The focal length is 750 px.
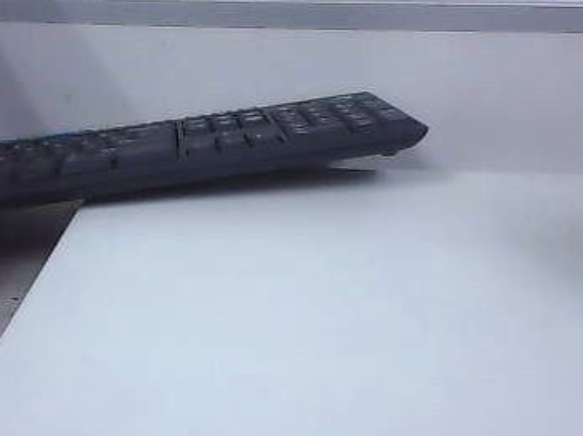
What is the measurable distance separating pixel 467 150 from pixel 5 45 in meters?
0.36

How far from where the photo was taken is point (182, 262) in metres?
0.39

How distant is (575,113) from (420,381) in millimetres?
348

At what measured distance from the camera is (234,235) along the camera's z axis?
1.384ft

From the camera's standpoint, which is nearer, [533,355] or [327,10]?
[533,355]

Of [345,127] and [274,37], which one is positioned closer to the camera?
[345,127]

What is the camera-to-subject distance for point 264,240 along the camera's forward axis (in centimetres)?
41.9

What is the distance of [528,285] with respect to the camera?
1.256ft

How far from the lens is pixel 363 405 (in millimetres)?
291

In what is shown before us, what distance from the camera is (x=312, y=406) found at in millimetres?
289

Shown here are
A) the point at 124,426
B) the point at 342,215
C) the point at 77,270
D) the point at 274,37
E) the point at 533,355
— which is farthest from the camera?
the point at 274,37

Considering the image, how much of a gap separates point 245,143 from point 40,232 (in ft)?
0.49

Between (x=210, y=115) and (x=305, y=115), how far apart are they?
0.251 ft

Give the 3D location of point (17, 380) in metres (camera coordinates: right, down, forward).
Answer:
(-0.110, 0.065, 0.297)

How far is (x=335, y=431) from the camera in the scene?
27.6cm

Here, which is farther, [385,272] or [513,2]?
[513,2]

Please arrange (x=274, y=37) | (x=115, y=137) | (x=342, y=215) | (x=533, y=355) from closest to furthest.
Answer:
(x=533, y=355) < (x=342, y=215) < (x=115, y=137) < (x=274, y=37)

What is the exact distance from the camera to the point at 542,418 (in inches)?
11.35

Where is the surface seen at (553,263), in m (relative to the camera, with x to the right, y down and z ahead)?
(0.137, 0.024, 0.404)

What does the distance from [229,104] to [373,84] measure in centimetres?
11.1

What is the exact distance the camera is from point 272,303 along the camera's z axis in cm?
35.7

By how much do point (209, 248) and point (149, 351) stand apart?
10.0cm

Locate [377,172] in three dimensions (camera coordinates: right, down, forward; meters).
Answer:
(0.058, -0.031, 0.518)
